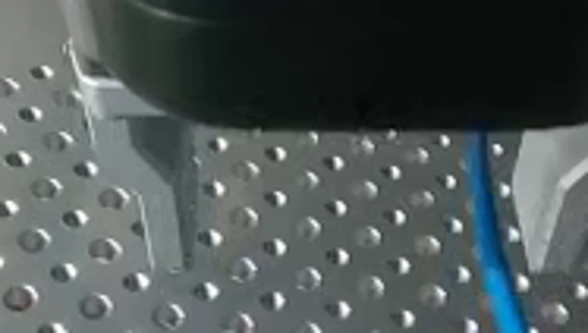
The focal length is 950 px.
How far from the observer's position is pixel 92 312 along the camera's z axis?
0.859 feet

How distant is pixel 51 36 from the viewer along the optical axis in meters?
0.331

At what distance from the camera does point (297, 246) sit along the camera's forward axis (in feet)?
0.959

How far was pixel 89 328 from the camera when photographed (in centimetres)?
25.7

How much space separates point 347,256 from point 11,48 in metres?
0.133

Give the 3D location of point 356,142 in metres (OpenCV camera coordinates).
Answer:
(0.022, -0.008, 0.330)

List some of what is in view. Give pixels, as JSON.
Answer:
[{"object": "blue cable", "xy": [501, 300]}]

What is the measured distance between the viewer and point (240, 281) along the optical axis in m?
0.278

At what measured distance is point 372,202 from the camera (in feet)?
1.024

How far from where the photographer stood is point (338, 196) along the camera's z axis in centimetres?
31.1

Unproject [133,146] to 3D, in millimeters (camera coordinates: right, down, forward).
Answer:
(-26, -3, 155)

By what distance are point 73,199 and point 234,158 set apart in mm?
55

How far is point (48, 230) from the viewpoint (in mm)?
275

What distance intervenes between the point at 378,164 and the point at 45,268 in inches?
4.66

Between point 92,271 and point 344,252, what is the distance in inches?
3.05
